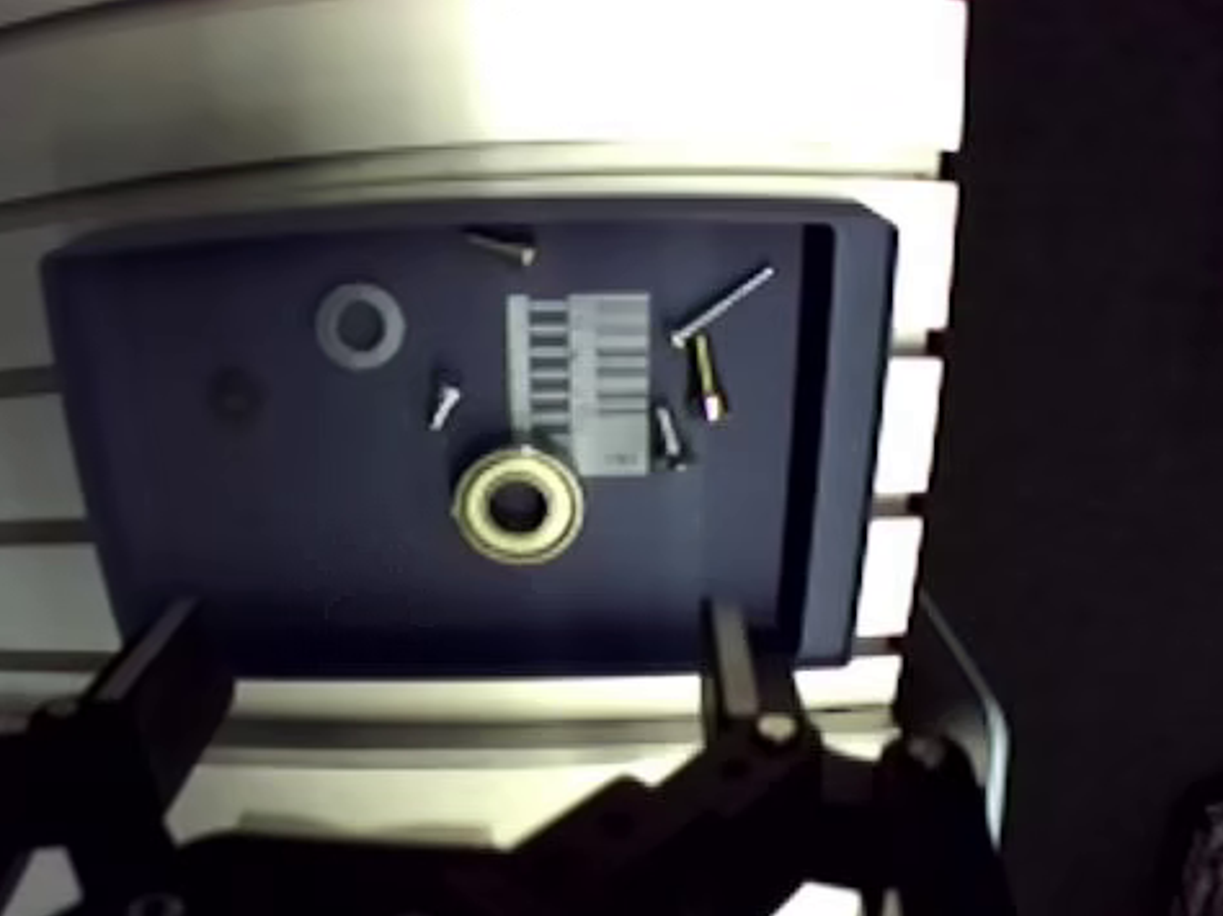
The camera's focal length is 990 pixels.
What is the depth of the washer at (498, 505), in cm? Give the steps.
Actual size: about 3.4 cm
Edges: (452, 505), (581, 505)
Size in pixels = 581 - 452 = 129 px
Depth = focal length * actual size / size in pixels = 990 * 3.4 / 129 = 26.1 cm
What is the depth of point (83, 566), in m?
0.28
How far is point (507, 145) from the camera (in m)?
0.23
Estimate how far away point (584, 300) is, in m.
0.24
